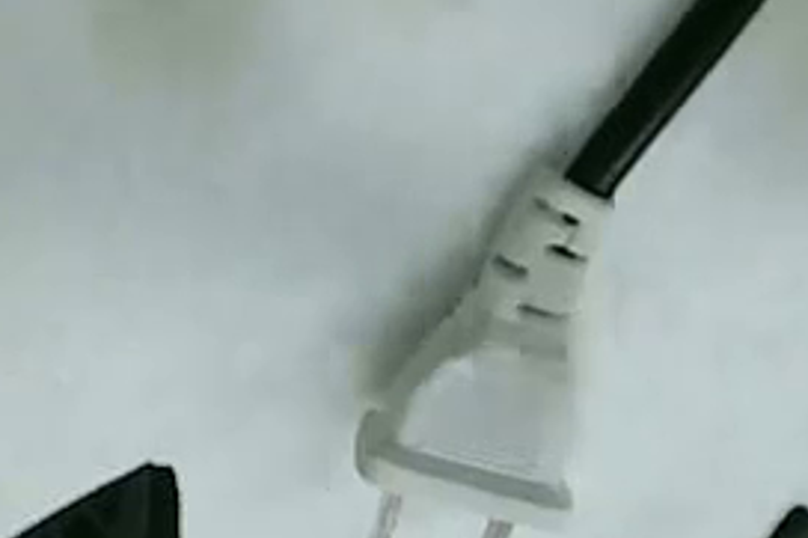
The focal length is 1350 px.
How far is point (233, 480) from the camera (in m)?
0.174
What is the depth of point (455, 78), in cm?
14.1
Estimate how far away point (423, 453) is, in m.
0.162
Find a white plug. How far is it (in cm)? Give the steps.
Position in the image: (467, 432)
Endpoints: (397, 376), (571, 398)
Apparent size = √((571 − 397)² + (398 − 376)²) = 175 px
Actual size ≈ 2.0 cm
Depth = focal length × actual size / apparent size = 1350 × 2.0 / 175 = 15.4 cm
